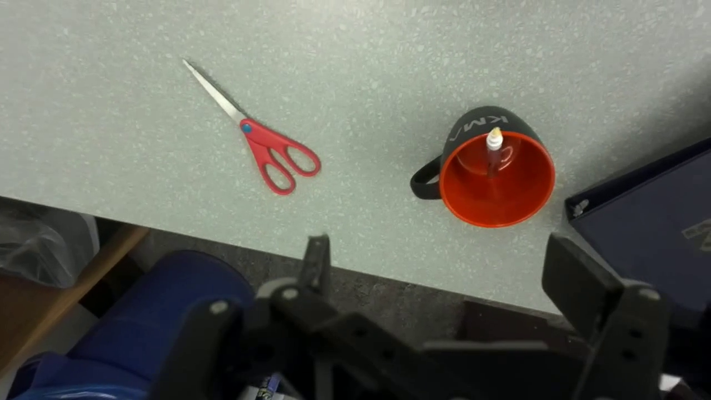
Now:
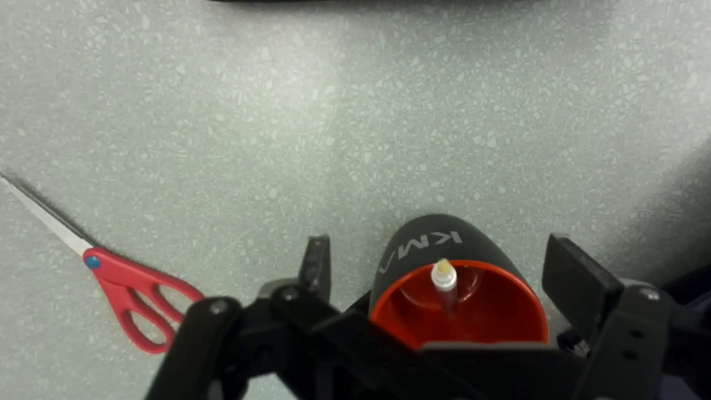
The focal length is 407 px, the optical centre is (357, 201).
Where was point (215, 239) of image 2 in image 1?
[330, 116]
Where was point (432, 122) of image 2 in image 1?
[497, 37]
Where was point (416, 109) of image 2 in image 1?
[486, 26]
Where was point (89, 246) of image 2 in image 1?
[244, 117]
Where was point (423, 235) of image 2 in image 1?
[481, 118]
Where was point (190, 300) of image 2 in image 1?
[308, 159]
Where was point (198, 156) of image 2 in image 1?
[324, 55]
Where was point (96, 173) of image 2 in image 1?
[251, 65]
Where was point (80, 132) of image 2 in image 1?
[242, 34]
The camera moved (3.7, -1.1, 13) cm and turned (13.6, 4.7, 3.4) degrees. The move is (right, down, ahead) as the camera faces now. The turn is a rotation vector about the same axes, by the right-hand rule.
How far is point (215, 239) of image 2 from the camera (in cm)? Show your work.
In image 1: (330, 116)
Lens distortion: small
With the camera's turn undone = (330, 116) rotated by (-13.6, -4.7, -3.4) degrees = (295, 216)
Disparity in x = 295 - 215 = 80 px
Pixels from centre = 295 - 357 = -62 px
Depth = (focal length · move right - pixels from centre · move ahead) / disparity = (407 · 3.7 - (-62) · 13) / 80 = (1505.9 - (-806)) / 80 = 2311.9 / 80 = 28.9 cm
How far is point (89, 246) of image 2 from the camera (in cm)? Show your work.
In image 1: (244, 117)
Lens distortion: small
With the camera's turn undone = (244, 117) rotated by (-13.6, -4.7, -3.4) degrees = (207, 222)
Disparity in x = 207 - 89 = 118 px
Pixels from centre = 207 - 357 = -150 px
Depth = (focal length · move right - pixels from centre · move ahead) / disparity = (407 · 3.7 - (-150) · 13) / 118 = (1505.9 - (-1950)) / 118 = 3455.9 / 118 = 29.3 cm
